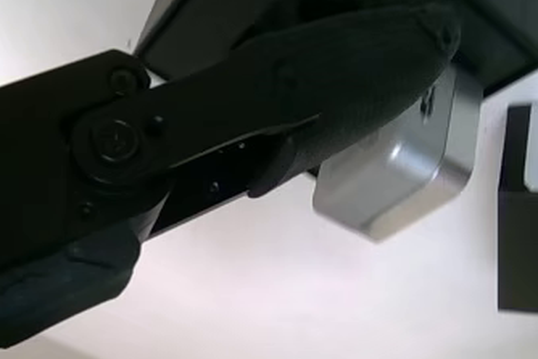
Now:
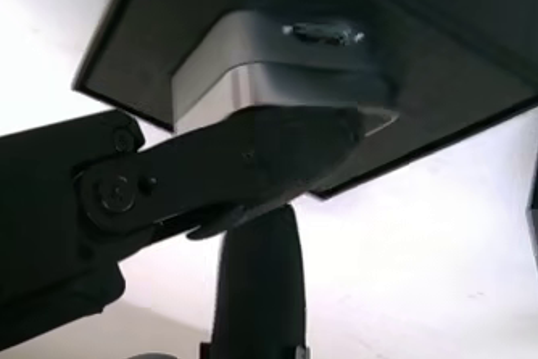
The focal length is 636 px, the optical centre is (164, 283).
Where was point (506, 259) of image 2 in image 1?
[455, 283]
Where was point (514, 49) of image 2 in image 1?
[511, 22]
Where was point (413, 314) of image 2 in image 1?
[361, 352]
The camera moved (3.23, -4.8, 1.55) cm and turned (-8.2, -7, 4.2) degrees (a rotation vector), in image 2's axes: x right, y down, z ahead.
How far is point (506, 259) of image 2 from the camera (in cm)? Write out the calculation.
In image 1: (455, 283)
Lens distortion: small
With the camera's turn undone = (455, 283) rotated by (8.2, 7, -4.2) degrees = (555, 162)
Parallax in y = 162 − 259 = -97 px
Pixels from centre = 162 − 283 = -121 px
Depth = (focal length × move down − pixels from centre × move ahead) / parallax = (636 × (-4.8) − (-121) × 1.55) / (-97) = (-3052.8 − (-187.55)) / (-97) = -2865.25 / (-97) = 29.5 cm
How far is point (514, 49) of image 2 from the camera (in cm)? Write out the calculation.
In image 1: (511, 22)
Lens distortion: small
With the camera's turn undone = (511, 22) rotated by (8.2, 7, -4.2) degrees = (626, -152)
Parallax in y = -152 − 49 = -201 px
Pixels from centre = -152 − 283 = -435 px
Depth = (focal length × move down − pixels from centre × move ahead) / parallax = (636 × (-4.8) − (-435) × 1.55) / (-201) = (-3052.8 − (-674.25)) / (-201) = -2378.55 / (-201) = 11.8 cm
